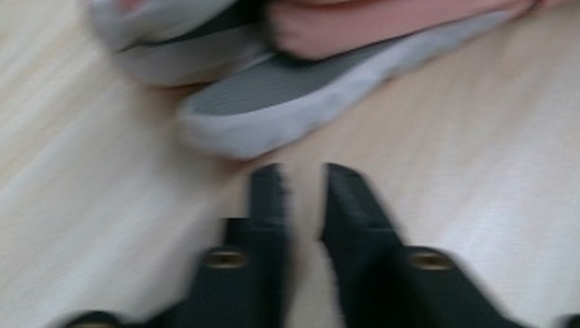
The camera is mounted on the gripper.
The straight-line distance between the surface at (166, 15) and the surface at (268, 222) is 5.4 cm.
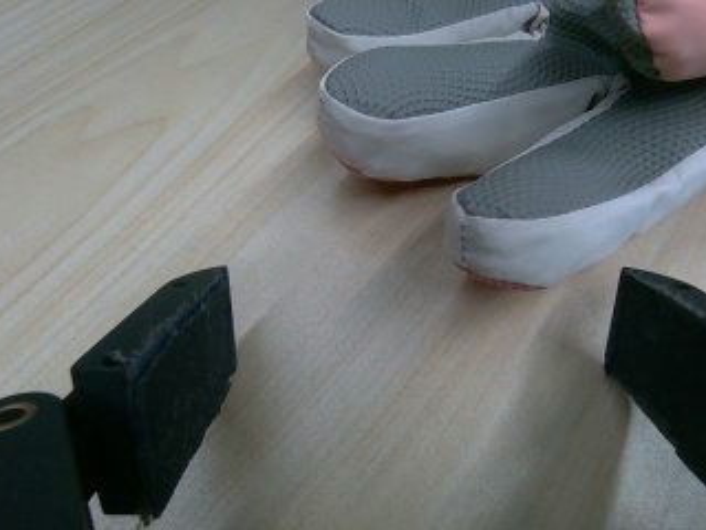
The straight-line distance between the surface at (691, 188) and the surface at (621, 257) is 2.2 cm.
